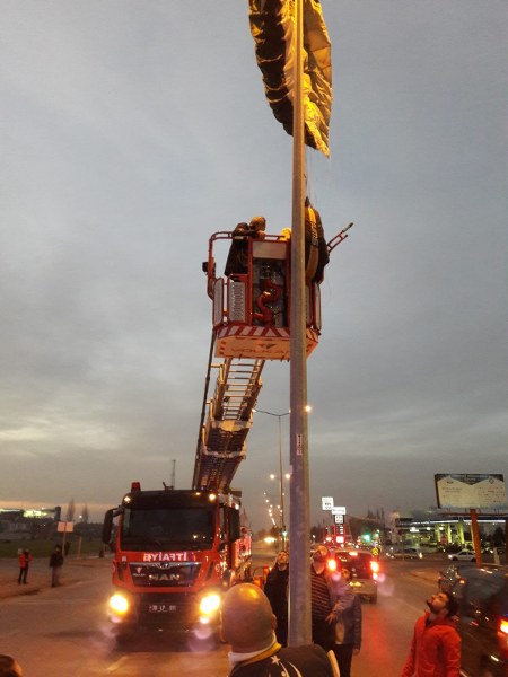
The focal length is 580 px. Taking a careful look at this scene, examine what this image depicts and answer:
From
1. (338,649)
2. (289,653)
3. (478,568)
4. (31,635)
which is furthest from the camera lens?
(31,635)

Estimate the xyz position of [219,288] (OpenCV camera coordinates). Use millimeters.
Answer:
(-546, -797, 9203)

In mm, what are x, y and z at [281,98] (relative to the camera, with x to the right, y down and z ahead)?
(419, -3631, 8781)

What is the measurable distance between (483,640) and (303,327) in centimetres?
414

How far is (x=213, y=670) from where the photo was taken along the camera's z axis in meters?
8.84

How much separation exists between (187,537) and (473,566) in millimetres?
5170

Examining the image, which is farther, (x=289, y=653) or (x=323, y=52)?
(x=323, y=52)

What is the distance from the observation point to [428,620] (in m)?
5.34

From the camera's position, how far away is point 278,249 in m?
9.45

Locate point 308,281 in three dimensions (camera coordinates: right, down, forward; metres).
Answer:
(0.88, -0.91, 9.27)

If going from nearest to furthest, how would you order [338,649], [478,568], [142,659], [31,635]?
[338,649] → [478,568] → [142,659] → [31,635]

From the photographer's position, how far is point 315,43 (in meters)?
9.12

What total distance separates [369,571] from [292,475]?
13.2 m

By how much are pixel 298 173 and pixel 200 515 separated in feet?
23.2

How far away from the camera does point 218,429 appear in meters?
14.7

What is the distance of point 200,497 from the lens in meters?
11.5

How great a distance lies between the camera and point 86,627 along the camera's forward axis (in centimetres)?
1320

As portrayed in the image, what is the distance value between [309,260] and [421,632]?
5500 mm

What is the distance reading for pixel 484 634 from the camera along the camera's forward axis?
6.62m

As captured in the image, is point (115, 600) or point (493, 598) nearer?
point (493, 598)

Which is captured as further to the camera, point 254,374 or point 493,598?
point 254,374

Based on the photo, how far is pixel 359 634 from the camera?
6.09 meters

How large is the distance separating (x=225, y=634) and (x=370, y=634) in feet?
36.8
